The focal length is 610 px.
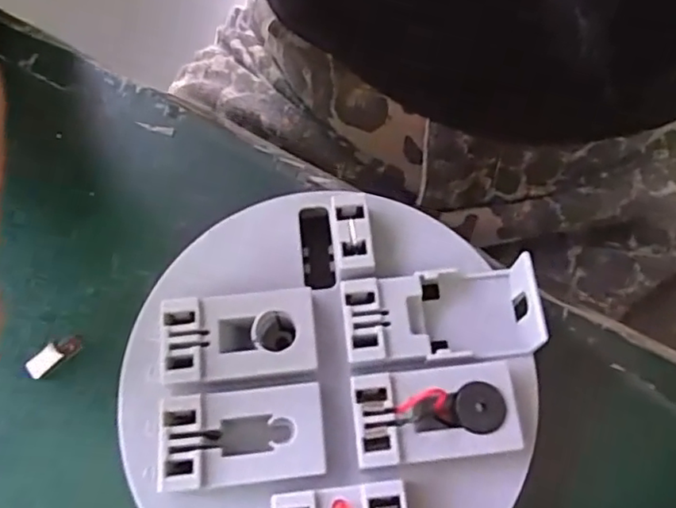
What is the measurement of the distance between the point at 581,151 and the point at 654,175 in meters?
0.049

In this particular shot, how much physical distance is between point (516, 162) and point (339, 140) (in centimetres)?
10.4

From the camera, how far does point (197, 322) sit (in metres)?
0.153

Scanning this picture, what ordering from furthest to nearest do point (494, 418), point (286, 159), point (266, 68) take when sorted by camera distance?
point (266, 68)
point (286, 159)
point (494, 418)

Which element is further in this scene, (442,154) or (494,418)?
(442,154)

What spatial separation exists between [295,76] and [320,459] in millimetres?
260

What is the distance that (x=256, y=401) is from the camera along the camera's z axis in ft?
0.486

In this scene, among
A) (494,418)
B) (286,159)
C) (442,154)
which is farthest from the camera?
(442,154)

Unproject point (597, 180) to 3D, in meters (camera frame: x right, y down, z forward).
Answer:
(0.144, -0.041, 0.330)

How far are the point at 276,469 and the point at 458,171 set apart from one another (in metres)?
0.217

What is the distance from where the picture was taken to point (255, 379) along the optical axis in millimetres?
150

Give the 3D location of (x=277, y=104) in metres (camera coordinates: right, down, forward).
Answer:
(-0.037, -0.093, 0.373)

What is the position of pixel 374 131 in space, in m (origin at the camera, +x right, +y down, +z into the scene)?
(0.020, -0.068, 0.331)

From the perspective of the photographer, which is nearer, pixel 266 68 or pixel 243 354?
pixel 243 354

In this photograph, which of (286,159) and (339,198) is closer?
(339,198)

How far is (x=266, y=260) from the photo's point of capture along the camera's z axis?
16.9cm

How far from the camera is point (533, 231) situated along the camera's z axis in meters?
0.326

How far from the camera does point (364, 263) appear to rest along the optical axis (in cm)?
15.7

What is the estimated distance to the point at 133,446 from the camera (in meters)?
0.153

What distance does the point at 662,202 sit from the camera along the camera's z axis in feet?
1.071

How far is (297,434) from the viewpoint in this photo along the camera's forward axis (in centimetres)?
14.5

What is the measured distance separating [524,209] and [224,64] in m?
0.216

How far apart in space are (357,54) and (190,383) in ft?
0.702
